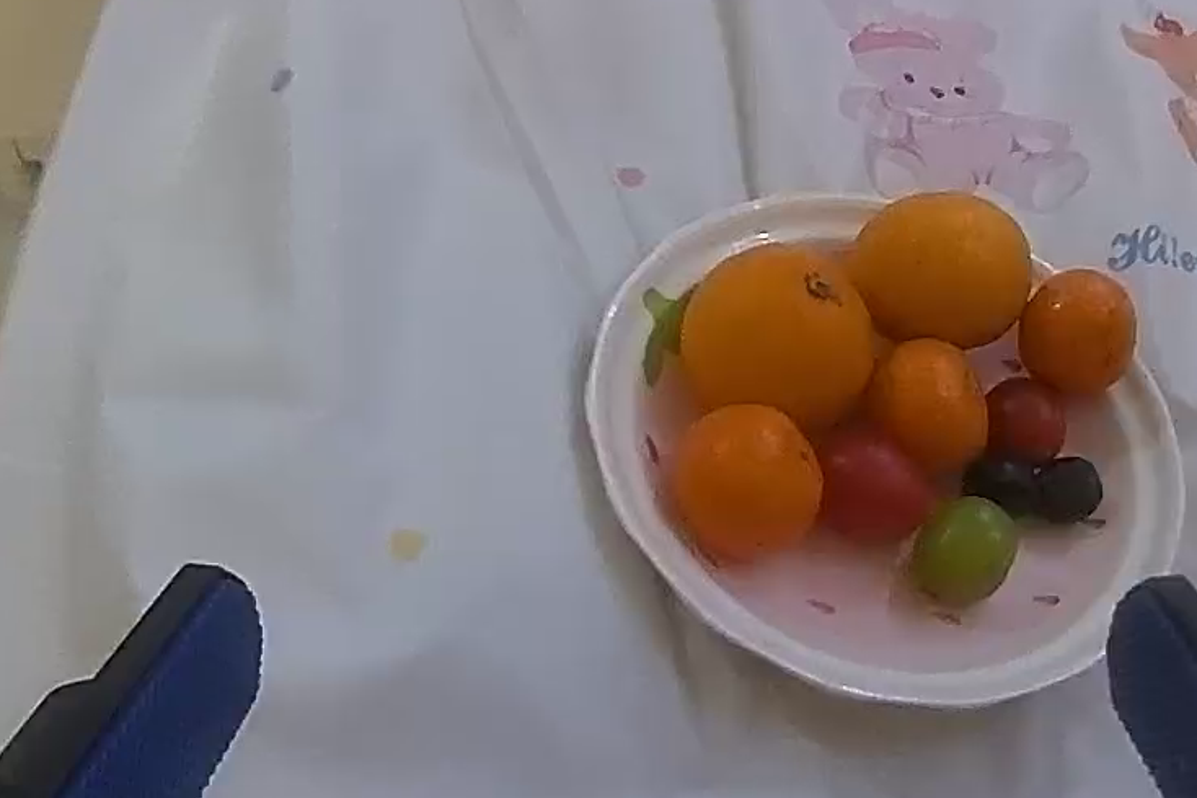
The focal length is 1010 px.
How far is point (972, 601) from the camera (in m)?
0.284
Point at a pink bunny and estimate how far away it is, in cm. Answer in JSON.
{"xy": [923, 95], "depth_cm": 44.5}
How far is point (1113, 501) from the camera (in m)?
0.313
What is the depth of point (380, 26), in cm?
38.9
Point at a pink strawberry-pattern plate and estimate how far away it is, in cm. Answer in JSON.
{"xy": [834, 611], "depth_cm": 28.5}
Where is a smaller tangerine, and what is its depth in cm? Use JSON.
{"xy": [923, 397], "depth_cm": 30.4}
